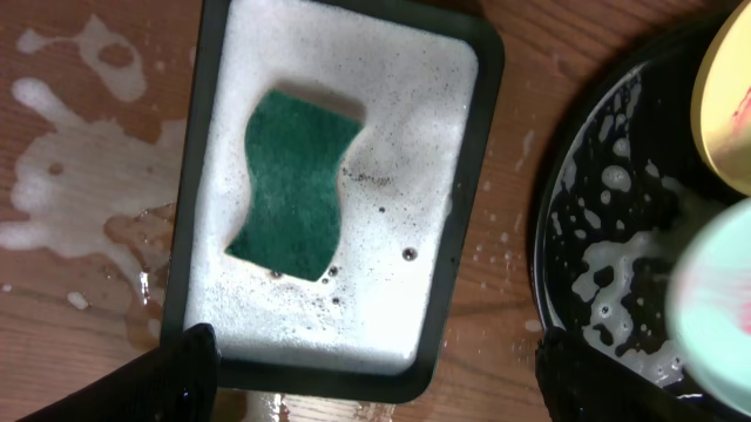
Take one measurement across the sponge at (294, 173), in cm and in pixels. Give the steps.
Real size ≈ 12.2 cm
Opposite edges: (274, 272), (309, 102)
Size in pixels = √((309 - 274)² + (272 - 102)²) = 174 px
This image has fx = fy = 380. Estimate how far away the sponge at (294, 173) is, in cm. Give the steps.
Depth = focal length × real size / size in pixels = 380 × 12.2 / 174 = 26.6 cm
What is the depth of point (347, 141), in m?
0.268
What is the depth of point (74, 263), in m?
0.265
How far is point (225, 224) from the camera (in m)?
0.270
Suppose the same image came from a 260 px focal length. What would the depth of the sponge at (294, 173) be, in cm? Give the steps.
Depth = focal length × real size / size in pixels = 260 × 12.2 / 174 = 18.2 cm
